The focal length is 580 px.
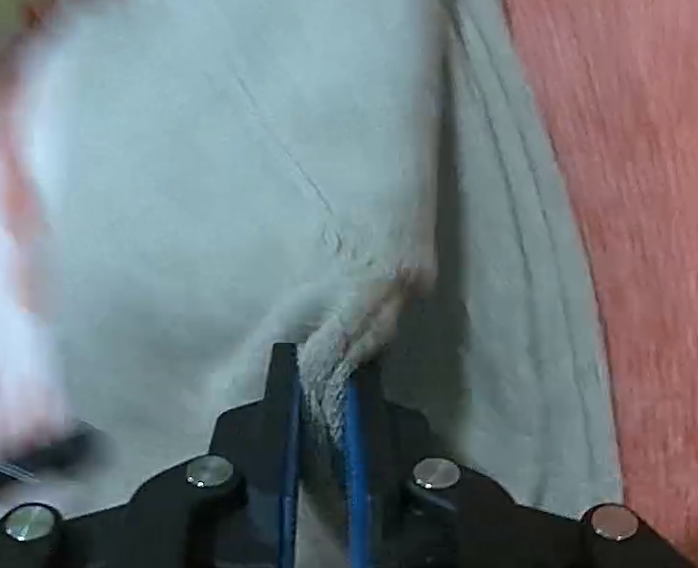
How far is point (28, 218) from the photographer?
1.260 ft

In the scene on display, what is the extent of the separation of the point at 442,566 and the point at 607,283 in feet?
0.411

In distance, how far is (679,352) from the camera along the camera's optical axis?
0.154m

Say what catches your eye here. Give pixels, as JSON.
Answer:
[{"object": "grey garment", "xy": [228, 155]}]

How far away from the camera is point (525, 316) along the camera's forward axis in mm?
165

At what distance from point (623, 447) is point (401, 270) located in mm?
87

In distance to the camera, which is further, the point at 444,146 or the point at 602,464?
the point at 444,146

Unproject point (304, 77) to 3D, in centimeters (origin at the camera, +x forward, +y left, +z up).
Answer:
(19.8, 1.6, 7.3)

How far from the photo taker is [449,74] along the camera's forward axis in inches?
7.27

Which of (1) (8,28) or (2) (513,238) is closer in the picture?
(2) (513,238)

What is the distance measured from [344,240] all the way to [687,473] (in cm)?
12.4

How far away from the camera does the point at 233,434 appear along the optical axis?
9.7cm

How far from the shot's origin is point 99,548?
0.070 metres

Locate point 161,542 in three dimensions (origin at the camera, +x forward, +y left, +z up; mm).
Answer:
(68, 24, -35)

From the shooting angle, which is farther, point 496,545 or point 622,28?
point 622,28

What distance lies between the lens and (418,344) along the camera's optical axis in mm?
161

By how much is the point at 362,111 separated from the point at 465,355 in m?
0.082

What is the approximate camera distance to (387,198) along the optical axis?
16.4cm
